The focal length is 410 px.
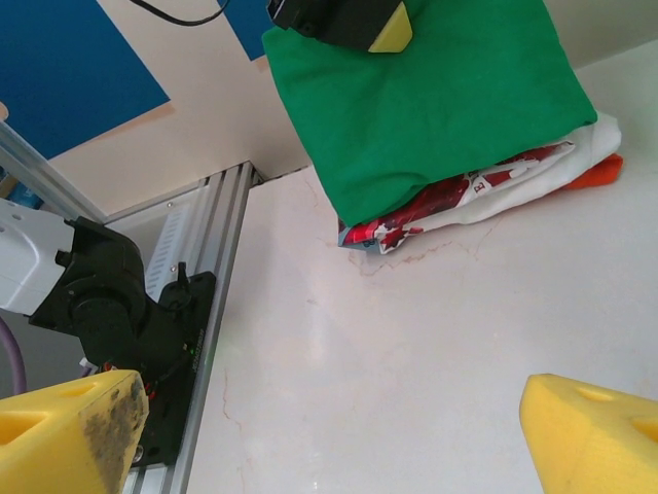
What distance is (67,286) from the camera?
280 mm

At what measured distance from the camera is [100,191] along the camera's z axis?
2.105ft

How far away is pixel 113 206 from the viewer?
66.4 cm

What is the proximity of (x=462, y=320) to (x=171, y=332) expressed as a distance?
0.248 meters

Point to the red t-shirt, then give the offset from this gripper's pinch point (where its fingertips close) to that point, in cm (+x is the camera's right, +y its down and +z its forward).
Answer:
(463, 202), offset (10.5, -6.8, 22.0)

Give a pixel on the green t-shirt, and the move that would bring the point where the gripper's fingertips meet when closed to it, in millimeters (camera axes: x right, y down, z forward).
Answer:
[433,113], offset (74, -128, 190)

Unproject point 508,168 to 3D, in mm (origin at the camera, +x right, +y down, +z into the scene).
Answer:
(136, -59, 302)

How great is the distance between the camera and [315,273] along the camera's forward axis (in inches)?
15.46

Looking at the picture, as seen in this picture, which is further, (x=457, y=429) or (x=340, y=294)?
(x=340, y=294)

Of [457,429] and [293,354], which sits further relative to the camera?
[293,354]

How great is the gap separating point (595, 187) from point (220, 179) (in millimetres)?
468

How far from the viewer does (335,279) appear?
1.233ft

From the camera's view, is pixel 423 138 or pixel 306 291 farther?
pixel 306 291

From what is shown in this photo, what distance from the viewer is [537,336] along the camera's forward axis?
26.8 centimetres

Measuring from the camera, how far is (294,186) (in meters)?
0.506

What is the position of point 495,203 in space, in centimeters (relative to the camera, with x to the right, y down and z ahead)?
(13.7, -3.6, 32.8)

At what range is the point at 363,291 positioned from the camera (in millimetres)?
354

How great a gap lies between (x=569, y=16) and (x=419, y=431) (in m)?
0.470

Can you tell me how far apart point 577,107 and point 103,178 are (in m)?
0.626
